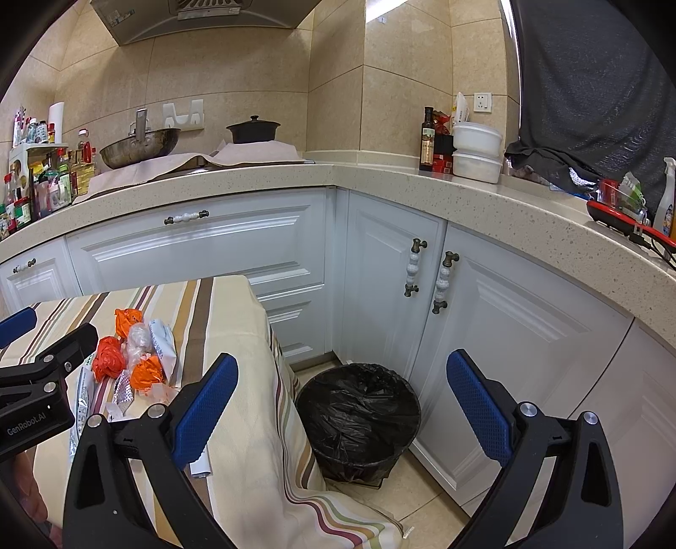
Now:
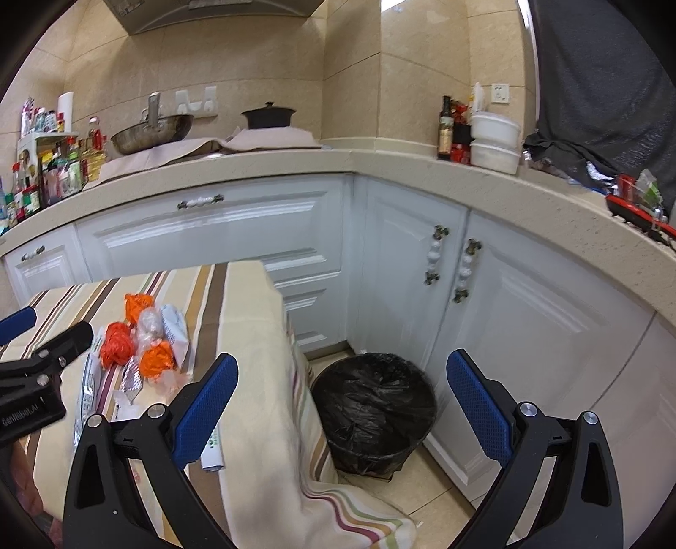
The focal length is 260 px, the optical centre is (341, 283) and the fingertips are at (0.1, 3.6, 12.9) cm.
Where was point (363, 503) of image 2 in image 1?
[347, 508]
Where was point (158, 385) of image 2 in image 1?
[148, 397]
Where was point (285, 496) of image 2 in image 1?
[269, 501]
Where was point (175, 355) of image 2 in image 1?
[163, 369]
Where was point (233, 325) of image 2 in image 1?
[218, 340]
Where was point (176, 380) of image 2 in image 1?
[165, 393]
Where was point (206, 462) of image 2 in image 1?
[195, 468]
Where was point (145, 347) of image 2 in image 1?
[135, 361]
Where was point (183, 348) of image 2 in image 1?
[171, 362]
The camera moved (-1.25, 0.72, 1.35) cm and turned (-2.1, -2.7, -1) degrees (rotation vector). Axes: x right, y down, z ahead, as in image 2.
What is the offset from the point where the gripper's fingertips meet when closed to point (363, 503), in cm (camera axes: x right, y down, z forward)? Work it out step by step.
Match in image 1: (347, 508)
Lens distortion: too large to triangulate
Depth ~ 22.1 cm
Right of the camera ~ 2.5 cm
Down from the camera ~ 25.6 cm
Offset = (right, down, depth) - fingertips = (2.5, 25.6, 22.1) - (0.1, 3.6, 12.9) = (2.4, 22.0, 9.2) cm
Between the fingers? no
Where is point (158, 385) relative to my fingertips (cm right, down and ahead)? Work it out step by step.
Match in image 1: (148, 397)
Lens distortion: too large to triangulate
Depth ~ 20.9 cm
Right of the camera ~ -19.4 cm
Down from the camera ~ 10.8 cm
Offset = (right, down, depth) - fingertips = (-19.4, 10.8, 20.9) - (0.1, 3.6, 12.9) = (-19.5, 7.2, 8.0) cm
Between the fingers? no
